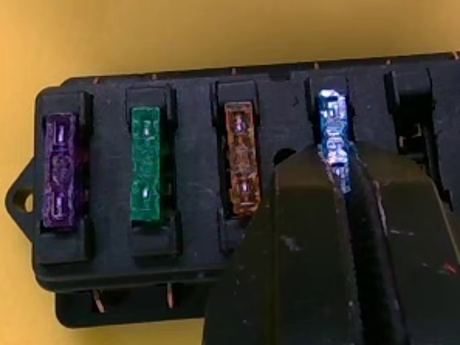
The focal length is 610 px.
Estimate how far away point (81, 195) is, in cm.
10.1
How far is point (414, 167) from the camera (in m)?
0.09
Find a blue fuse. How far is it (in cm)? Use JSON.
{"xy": [333, 113], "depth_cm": 10.7}
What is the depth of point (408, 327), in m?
0.06
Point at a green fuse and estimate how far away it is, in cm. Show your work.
Position in the image: (147, 138)
Edges: (146, 107), (146, 222)
Size in the image = 222 - 107 = 115 px
True size ≈ 1.9 cm
Distance from the camera = focal length * true size / size in the image = 610 * 1.9 / 115 = 10.1 cm
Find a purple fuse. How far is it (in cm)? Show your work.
Position in the image: (61, 169)
Edges: (61, 113), (61, 229)
Size in the image = 229 - 113 = 116 px
True size ≈ 2.0 cm
Distance from the camera = focal length * true size / size in the image = 610 * 2.0 / 116 = 10.5 cm
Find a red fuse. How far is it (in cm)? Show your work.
Position in the image: (240, 121)
Edges: (238, 102), (246, 216)
Size in the image = sqrt((246 - 238)^2 + (216 - 102)^2) = 114 px
True size ≈ 2.0 cm
Distance from the camera = focal length * true size / size in the image = 610 * 2.0 / 114 = 10.7 cm
